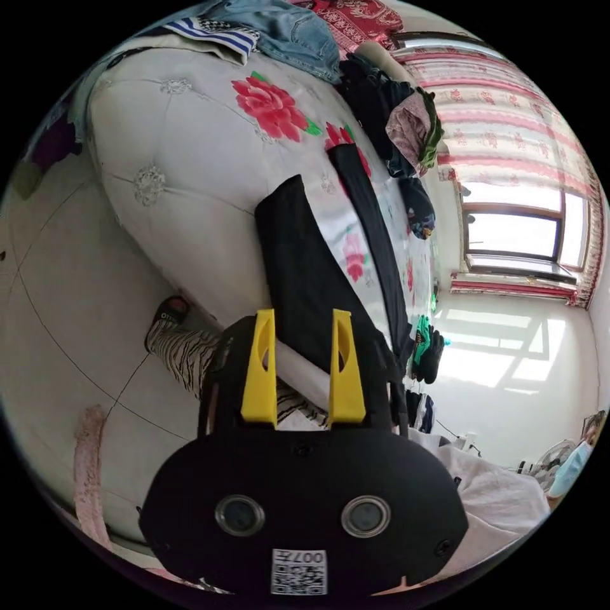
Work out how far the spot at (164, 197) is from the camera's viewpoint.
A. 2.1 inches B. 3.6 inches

B.

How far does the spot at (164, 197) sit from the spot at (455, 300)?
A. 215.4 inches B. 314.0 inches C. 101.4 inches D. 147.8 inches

C.

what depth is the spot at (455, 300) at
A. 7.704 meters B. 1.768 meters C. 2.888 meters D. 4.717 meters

B.

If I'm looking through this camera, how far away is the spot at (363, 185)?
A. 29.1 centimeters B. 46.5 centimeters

A.

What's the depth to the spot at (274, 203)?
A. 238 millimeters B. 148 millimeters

B.

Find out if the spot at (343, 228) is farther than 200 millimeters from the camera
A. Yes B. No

A.

